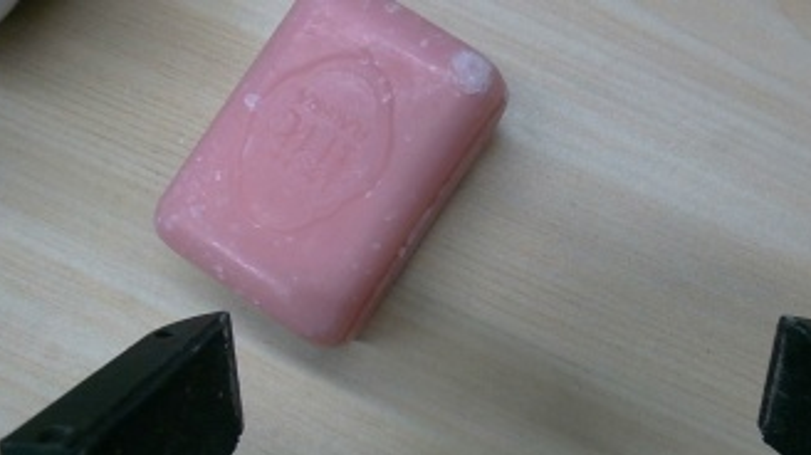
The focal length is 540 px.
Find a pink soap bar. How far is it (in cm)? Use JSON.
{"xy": [335, 154], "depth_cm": 11.9}
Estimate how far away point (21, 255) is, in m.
0.150
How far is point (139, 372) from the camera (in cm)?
7.0
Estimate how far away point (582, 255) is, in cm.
14.2
